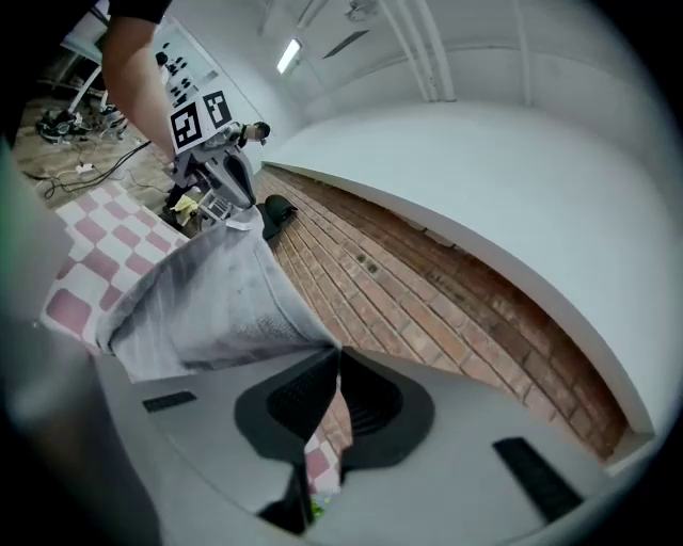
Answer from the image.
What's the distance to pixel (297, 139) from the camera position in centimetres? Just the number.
238.1
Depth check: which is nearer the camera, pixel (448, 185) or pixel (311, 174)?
pixel (448, 185)
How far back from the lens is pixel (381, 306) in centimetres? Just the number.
49.7
